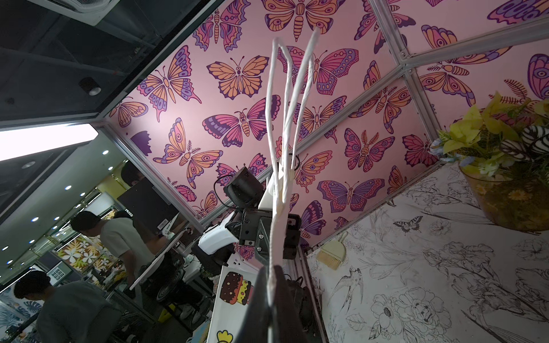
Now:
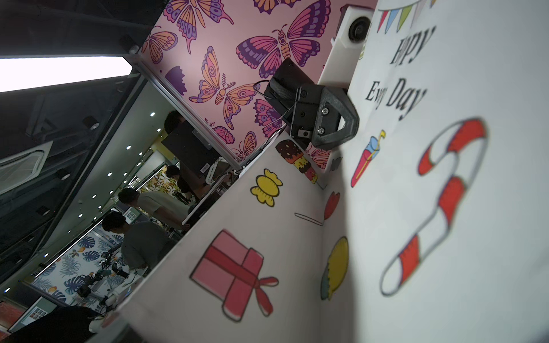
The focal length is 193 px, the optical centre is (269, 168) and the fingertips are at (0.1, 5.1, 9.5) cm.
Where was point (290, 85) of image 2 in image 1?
[244, 189]
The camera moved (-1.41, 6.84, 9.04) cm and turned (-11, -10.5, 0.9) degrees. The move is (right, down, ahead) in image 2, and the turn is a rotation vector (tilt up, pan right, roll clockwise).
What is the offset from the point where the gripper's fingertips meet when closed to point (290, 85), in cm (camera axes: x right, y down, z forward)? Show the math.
Match in image 1: (244, 189)
Lens distortion: small, but non-square pixels can throw off triangulation
Estimated depth ≈ 28.9 cm
Right of the camera ≈ 3.0 cm
Down from the camera ≈ -11.6 cm
From the fingertips = (right, down, depth) − fingertips = (3.0, -11.6, 28.9) − (0.1, 5.1, 9.5) = (2.9, -16.7, 19.4) cm
Between the fingers? no
